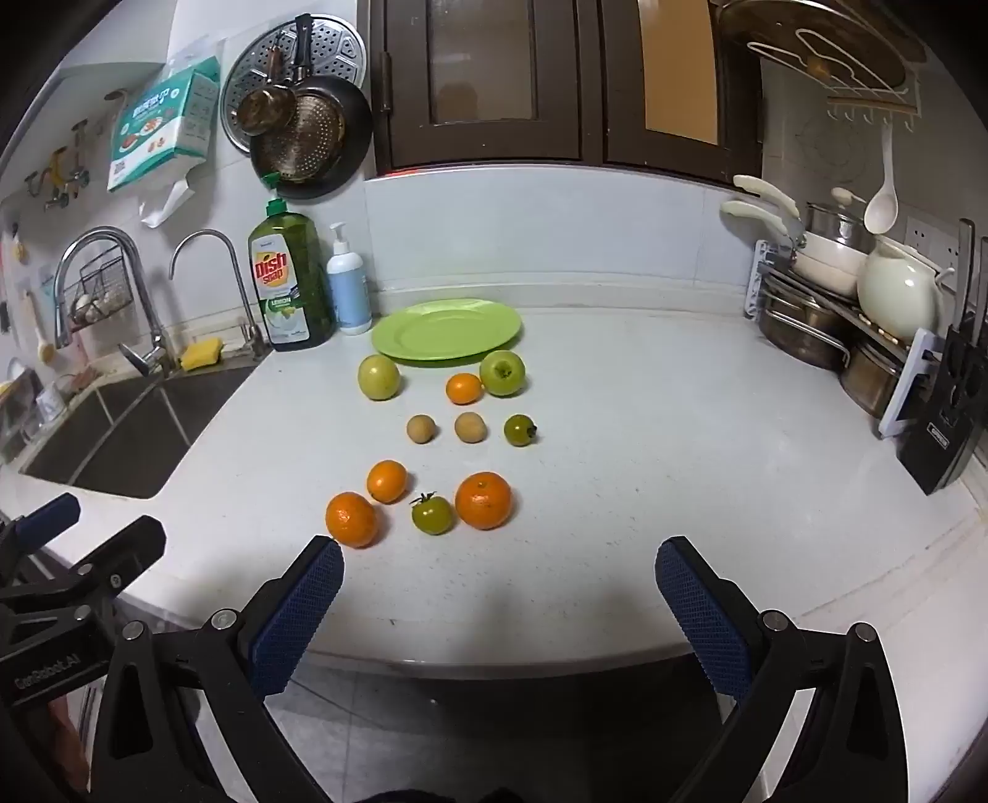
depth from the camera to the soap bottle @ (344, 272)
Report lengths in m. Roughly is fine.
0.52 m
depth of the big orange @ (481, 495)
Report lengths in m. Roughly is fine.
0.27 m
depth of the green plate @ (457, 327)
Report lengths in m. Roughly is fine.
0.57 m
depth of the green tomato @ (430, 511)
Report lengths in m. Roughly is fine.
0.27 m
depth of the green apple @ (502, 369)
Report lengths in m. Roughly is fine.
0.40 m
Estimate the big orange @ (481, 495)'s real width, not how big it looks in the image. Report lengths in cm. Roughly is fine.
4 cm
